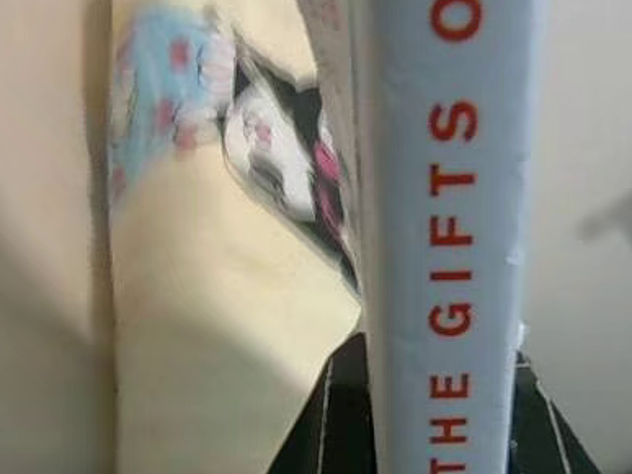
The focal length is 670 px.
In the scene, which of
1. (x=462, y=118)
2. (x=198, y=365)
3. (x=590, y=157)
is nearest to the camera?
(x=462, y=118)

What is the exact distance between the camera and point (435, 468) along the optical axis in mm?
61

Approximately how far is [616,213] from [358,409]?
87.1 centimetres

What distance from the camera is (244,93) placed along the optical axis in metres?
0.396

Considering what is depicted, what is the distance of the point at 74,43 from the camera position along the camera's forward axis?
0.442m

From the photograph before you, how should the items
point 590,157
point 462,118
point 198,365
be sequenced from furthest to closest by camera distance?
point 590,157
point 198,365
point 462,118

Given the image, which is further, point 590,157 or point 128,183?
point 590,157

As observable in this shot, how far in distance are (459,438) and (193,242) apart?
0.279 m

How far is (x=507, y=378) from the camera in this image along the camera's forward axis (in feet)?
0.192

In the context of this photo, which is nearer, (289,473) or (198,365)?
(289,473)

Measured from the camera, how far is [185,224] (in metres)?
0.336

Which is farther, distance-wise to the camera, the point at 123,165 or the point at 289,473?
the point at 123,165

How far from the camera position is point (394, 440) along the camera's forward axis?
6.0 centimetres

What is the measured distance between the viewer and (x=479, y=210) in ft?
0.177

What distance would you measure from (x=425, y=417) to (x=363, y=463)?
14 mm

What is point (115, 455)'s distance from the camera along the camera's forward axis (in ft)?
0.903

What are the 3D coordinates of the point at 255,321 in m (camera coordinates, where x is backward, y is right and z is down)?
(-0.301, -0.026, 0.038)

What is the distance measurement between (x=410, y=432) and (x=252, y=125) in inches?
13.10

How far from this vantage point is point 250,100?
395mm

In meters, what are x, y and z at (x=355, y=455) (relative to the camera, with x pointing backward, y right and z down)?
(-0.070, 0.004, 0.023)

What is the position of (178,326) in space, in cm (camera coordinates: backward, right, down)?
(-30.3, -6.0, 4.0)

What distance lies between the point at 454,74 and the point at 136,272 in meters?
0.296
